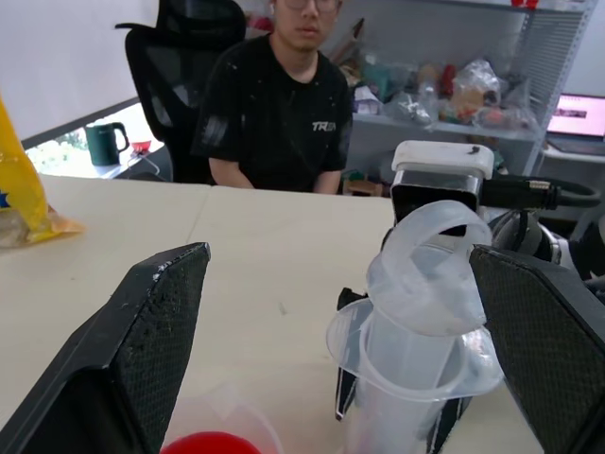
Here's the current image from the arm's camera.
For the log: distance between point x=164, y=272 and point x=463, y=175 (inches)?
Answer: It comes to 5.6 inches.
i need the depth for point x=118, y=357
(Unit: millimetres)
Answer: Close to 58 millimetres.
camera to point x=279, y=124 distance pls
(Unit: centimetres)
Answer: Somewhere near 90.6 centimetres.
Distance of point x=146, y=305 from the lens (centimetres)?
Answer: Depth: 6.7 centimetres.
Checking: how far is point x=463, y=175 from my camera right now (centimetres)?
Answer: Close to 16.8 centimetres.
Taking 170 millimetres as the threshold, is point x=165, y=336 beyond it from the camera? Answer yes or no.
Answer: No.
